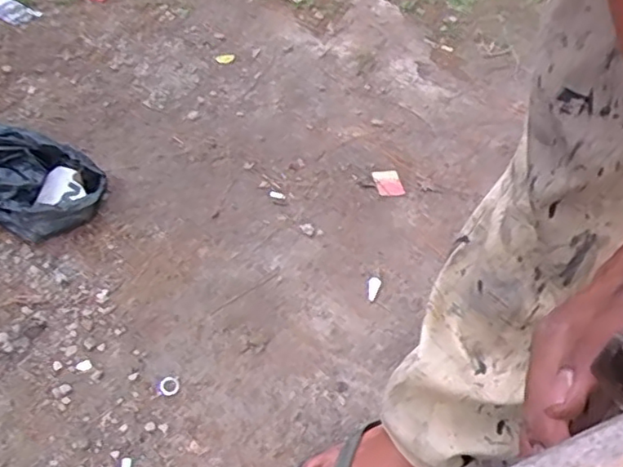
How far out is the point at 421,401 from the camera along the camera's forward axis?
2.176 ft

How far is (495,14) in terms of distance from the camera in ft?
5.209

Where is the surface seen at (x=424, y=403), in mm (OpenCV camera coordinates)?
(116, 175, 663)

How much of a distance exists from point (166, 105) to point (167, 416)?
637 millimetres

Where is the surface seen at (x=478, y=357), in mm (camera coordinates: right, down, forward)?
(163, 121, 633)

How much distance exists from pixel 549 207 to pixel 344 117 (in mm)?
765

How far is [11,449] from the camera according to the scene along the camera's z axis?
0.727m

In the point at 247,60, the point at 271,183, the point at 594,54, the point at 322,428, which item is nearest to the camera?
the point at 594,54

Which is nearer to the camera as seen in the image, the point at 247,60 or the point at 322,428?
the point at 322,428

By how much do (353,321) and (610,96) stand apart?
50.9 centimetres

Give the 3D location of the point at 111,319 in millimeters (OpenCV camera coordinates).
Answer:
(-273, 117, 856)

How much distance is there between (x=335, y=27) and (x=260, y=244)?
2.302 feet

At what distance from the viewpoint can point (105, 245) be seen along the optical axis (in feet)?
3.094

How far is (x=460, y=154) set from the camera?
1.187 meters

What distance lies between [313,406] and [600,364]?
2.185ft

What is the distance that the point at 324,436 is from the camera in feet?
2.544

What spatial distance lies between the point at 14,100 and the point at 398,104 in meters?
0.733

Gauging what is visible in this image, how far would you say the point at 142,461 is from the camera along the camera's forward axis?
733mm

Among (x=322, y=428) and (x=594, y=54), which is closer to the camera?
(x=594, y=54)

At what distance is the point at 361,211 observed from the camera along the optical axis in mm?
1046

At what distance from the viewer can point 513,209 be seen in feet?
1.892

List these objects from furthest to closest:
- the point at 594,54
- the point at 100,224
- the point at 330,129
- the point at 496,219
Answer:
the point at 330,129
the point at 100,224
the point at 496,219
the point at 594,54

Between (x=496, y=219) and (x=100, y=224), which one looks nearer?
(x=496, y=219)
